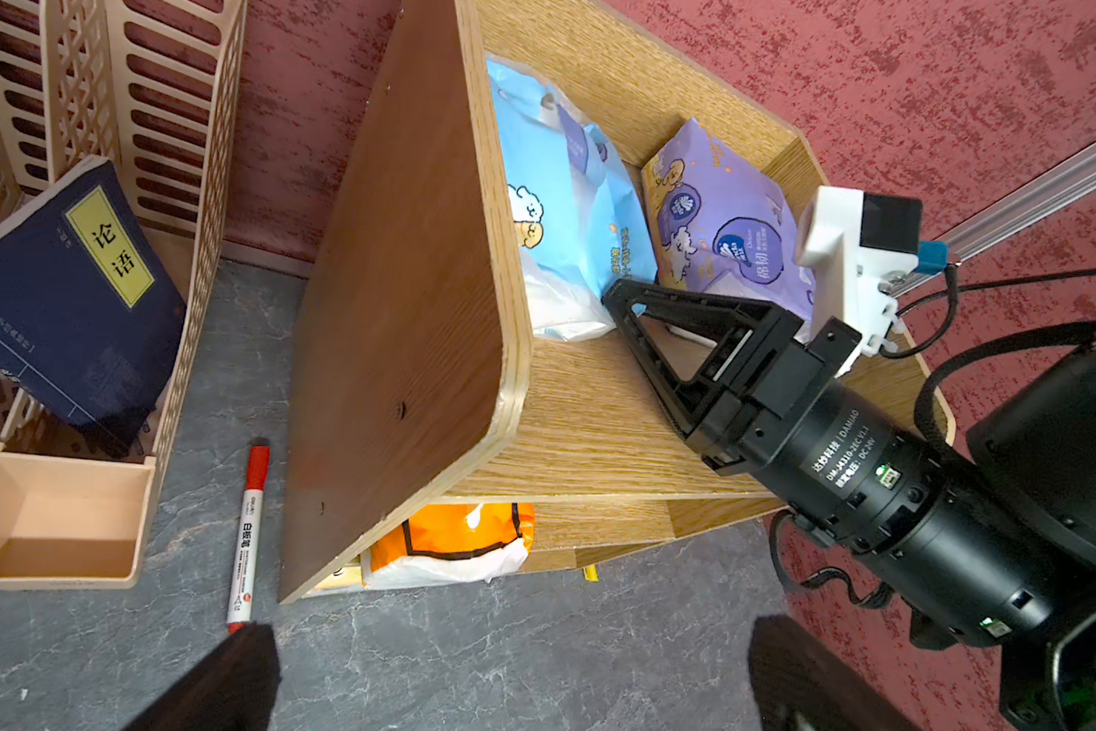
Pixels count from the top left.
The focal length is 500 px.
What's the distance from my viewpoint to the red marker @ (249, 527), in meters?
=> 0.427 m
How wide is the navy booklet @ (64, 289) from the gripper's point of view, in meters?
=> 0.169 m
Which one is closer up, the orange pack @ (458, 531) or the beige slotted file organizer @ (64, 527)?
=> the orange pack
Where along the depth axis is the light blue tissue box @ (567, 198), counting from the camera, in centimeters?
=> 25.0 cm
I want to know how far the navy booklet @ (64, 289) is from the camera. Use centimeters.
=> 33.5 cm
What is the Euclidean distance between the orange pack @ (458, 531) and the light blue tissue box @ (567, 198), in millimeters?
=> 180 mm
